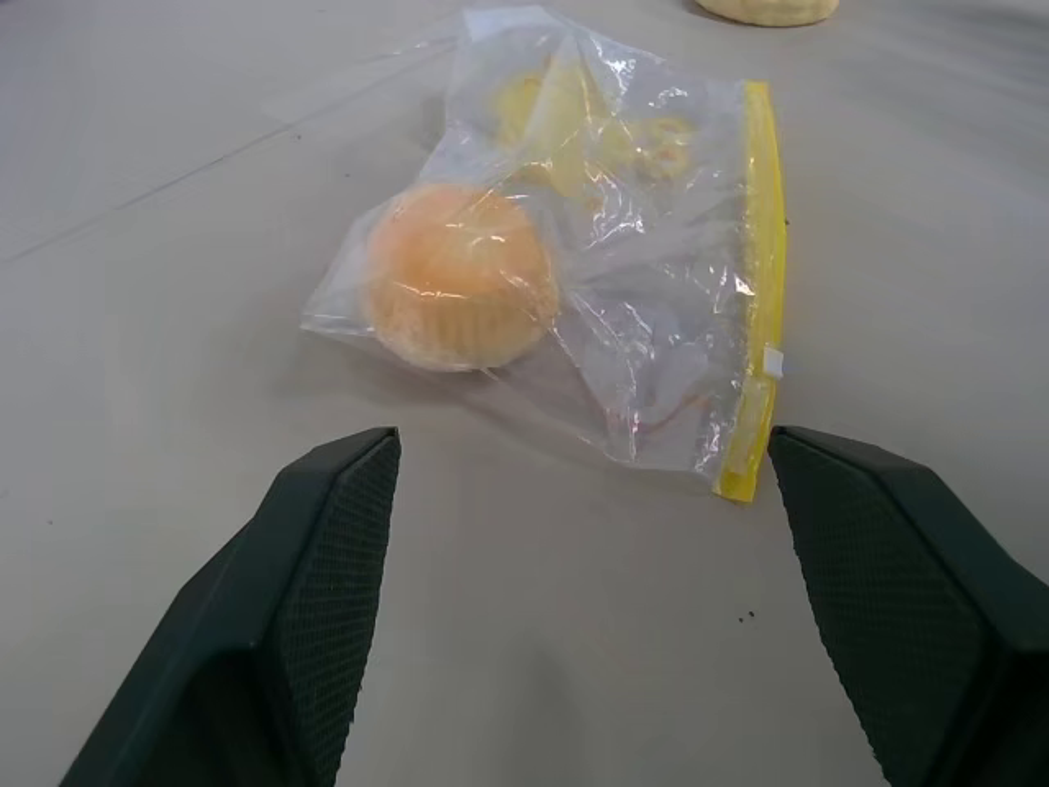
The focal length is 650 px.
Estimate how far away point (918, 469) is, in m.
0.074
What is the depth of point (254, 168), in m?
0.269
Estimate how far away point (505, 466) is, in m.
0.178
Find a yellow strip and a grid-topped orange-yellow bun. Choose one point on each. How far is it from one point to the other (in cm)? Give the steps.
Yellow strip: pixel (766, 222), depth: about 21.6 cm
Grid-topped orange-yellow bun: pixel (461, 295), depth: about 18.1 cm
Difference in the image plane: about 10.3 cm
Depth difference = 21.6 - 18.1 = 3.5 cm
Distance = sqrt(difference in the image plane^2 + depth difference^2) = sqrt(10.3^2 + 3.5^2) = 10.9 cm
